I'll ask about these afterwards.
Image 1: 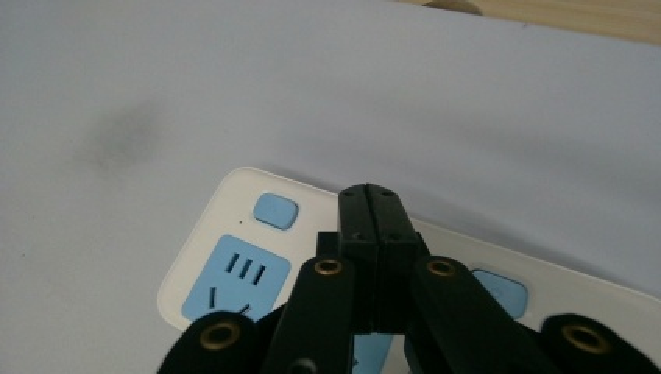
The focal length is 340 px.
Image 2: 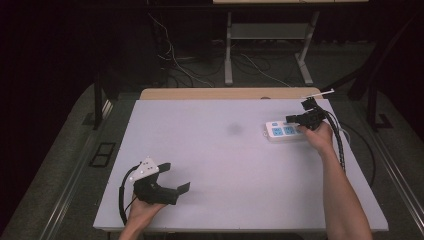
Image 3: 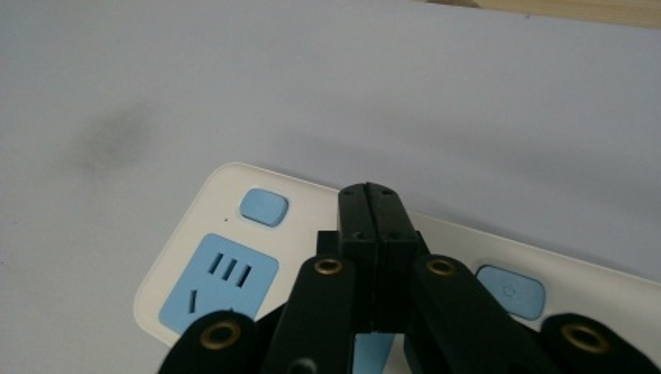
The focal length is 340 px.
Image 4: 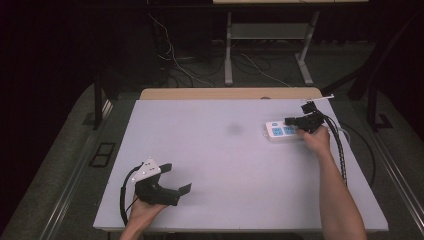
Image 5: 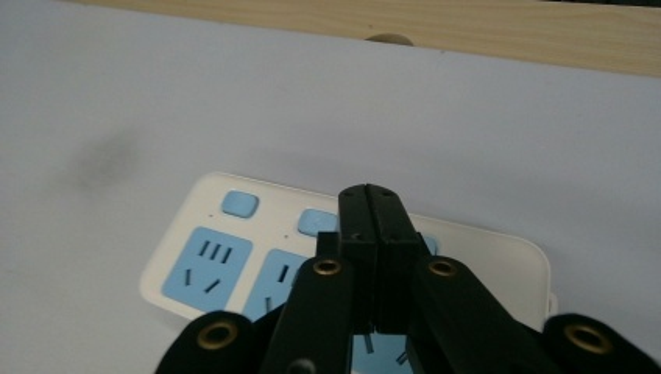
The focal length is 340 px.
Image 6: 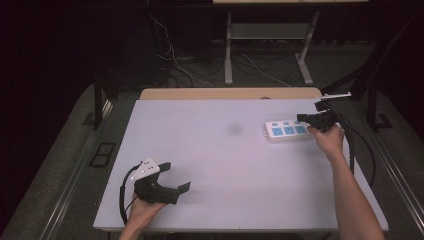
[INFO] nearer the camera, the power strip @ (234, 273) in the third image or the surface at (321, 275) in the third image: surface at (321, 275) in the third image
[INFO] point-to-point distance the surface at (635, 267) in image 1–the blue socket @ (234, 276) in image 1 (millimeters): 153
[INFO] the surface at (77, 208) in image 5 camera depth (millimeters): 225
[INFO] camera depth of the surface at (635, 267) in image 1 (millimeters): 128
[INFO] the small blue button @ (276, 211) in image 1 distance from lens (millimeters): 137
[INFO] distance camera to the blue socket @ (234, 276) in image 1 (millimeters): 129
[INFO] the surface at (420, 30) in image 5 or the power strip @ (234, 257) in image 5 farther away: surface at (420, 30) in image 5
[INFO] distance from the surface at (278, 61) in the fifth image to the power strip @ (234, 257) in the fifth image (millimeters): 168
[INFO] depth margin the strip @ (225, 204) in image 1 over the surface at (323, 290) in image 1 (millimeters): 82
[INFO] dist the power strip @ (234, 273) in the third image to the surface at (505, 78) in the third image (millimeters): 152
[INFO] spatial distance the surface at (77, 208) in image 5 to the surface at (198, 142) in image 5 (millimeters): 91
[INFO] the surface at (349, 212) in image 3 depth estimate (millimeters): 87
